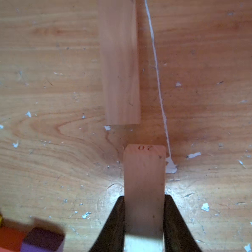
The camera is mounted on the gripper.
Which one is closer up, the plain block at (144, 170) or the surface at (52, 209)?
plain block at (144, 170)
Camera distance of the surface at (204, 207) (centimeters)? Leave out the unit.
11.1
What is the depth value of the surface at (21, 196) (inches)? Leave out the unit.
5.6
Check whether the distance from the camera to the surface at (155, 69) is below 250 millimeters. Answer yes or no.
yes
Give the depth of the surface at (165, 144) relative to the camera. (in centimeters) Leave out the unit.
11.0
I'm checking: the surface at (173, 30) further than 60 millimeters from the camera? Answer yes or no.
yes
